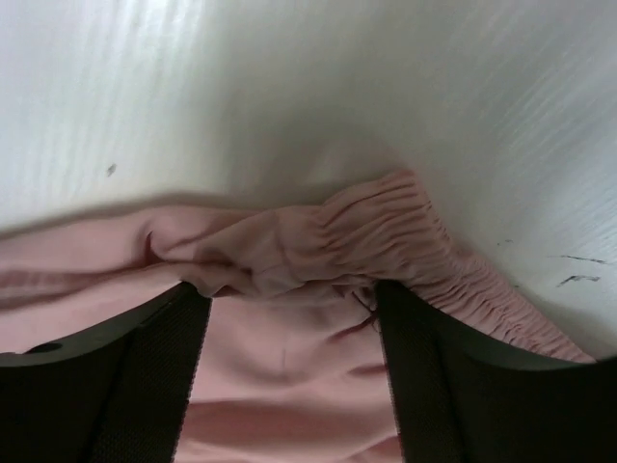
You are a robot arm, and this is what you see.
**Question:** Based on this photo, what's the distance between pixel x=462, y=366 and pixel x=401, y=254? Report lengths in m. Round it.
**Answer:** 0.06 metres

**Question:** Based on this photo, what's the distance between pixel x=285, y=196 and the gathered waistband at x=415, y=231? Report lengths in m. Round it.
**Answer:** 0.04 metres

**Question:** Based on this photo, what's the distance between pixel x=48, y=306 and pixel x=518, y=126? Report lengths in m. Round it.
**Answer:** 0.17 metres

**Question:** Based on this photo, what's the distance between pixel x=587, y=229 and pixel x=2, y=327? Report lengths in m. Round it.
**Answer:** 0.22 metres

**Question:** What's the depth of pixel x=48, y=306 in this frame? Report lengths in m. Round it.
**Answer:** 0.14 metres

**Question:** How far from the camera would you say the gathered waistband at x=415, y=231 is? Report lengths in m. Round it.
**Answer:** 0.12 metres

